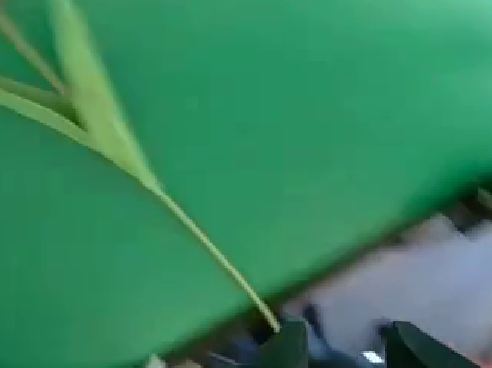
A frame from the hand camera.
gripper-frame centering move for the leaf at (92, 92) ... 4 inches to the left, then 2 inches up
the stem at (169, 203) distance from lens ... 11 inches
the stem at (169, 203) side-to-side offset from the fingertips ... 3 inches to the left
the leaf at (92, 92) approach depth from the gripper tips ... 6 inches
